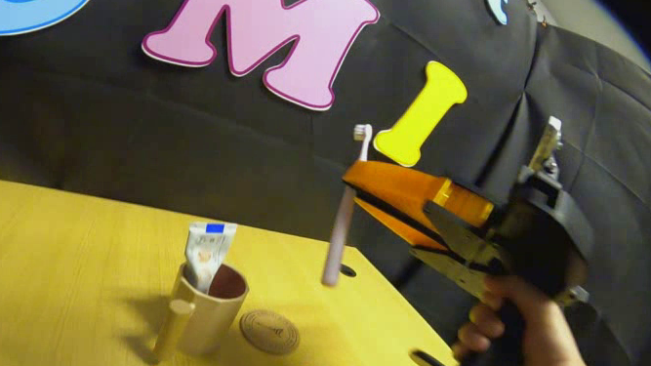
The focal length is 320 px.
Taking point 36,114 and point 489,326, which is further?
point 36,114

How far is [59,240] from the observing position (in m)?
0.319

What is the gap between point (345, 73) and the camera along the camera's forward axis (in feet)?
1.870

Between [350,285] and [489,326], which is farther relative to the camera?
[350,285]

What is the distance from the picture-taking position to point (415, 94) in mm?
662

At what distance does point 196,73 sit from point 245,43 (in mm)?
98

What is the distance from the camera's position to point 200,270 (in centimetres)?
25.6

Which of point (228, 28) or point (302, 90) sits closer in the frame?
point (228, 28)

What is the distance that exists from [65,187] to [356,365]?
62.5 centimetres

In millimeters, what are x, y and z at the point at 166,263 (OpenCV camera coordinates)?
(-237, 133, 410)

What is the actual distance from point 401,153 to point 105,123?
2.042 ft

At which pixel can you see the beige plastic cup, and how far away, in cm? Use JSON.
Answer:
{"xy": [208, 313], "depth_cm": 25.6}

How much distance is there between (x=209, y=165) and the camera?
1.822 feet

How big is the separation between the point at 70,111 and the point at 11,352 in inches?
16.62

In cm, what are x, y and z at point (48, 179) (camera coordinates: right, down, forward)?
(-49.6, -3.8, 41.0)

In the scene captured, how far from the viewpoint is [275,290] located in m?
0.488

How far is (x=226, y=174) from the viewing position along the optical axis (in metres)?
0.582

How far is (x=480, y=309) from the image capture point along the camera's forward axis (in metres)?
0.193
